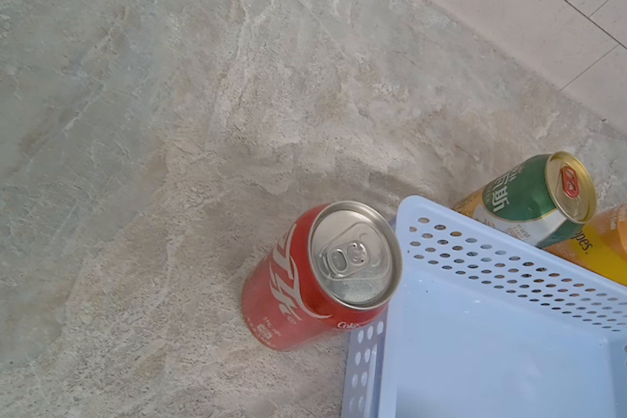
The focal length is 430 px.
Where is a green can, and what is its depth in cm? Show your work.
Pixel: (539, 202)
Edge pixels: (509, 171), (553, 243)
Span in pixels = √((553 - 509)² + (243 - 171)²) = 84 px
True span ≈ 6.0 cm
Distance from the camera = focal length · true span / span in pixels = 430 · 6.0 / 84 = 30.7 cm
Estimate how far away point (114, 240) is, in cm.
26.7
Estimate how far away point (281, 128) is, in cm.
34.6
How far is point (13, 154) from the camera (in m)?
0.256
